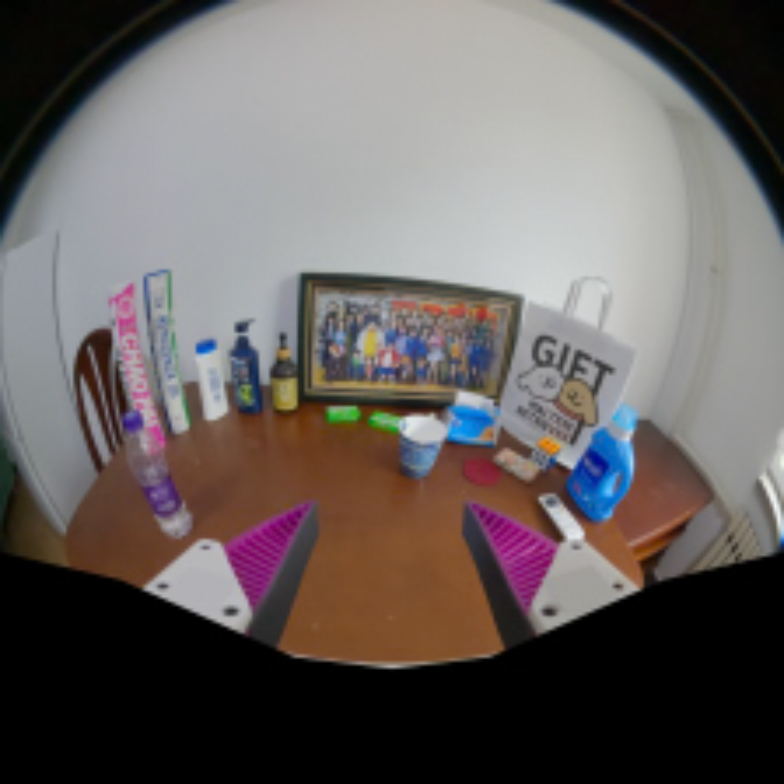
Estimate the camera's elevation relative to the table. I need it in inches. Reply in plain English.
It's 17 inches up.
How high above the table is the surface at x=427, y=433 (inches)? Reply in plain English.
It's 3 inches up.
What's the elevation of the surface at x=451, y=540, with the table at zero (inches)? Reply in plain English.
It's 0 inches up.
